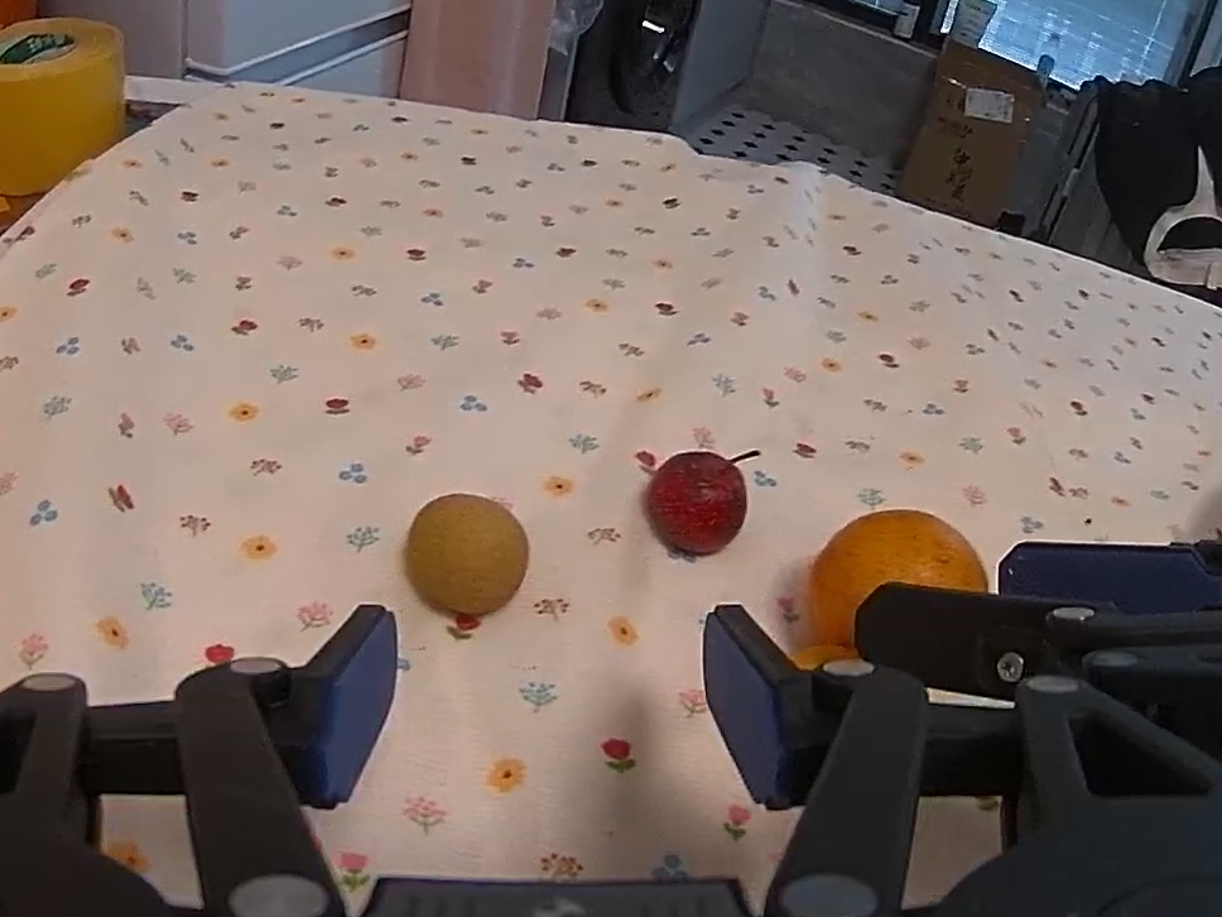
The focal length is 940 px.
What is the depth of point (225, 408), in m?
0.246
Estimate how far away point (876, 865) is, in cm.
6.3
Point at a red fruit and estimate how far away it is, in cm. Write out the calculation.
Position in the image: (693, 497)
Opposite edges: (696, 451), (696, 553)
Span in pixels = 553 - 451 = 102 px
Physical span ≈ 2.6 cm
Depth = focal length × physical span / span in pixels = 940 × 2.6 / 102 = 24.0 cm
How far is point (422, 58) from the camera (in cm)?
109.0
